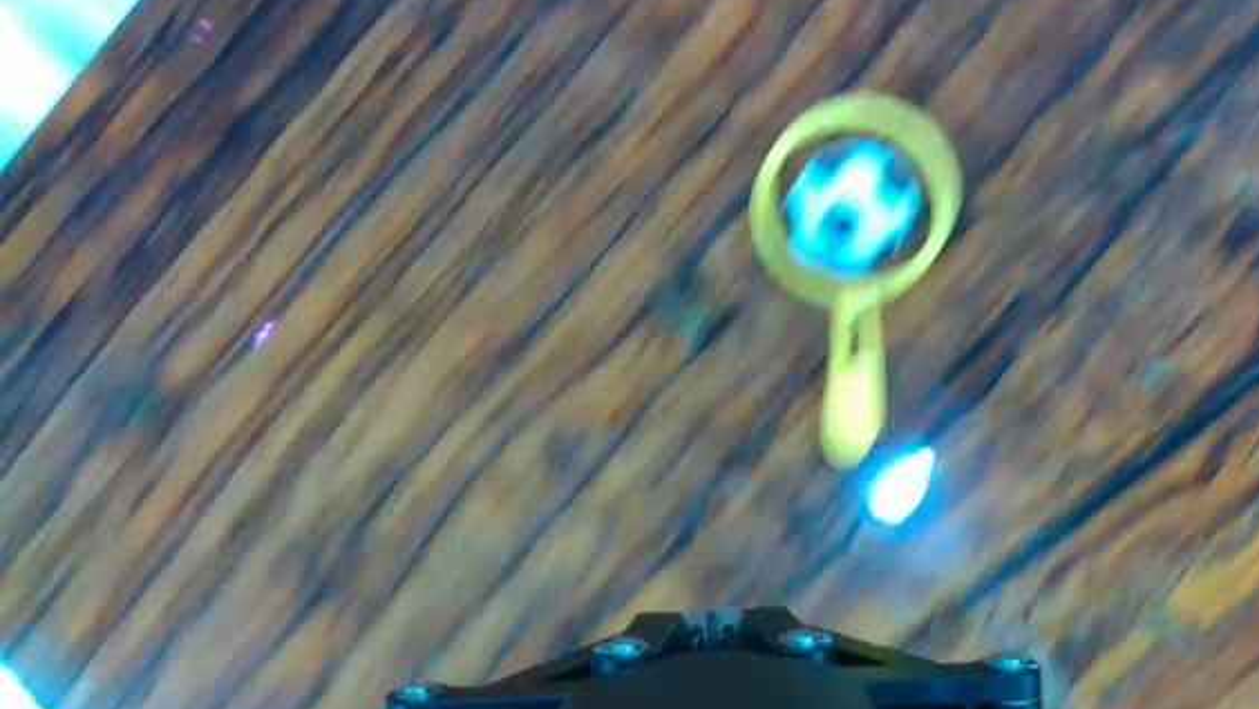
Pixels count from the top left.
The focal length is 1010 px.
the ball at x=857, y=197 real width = 38 mm
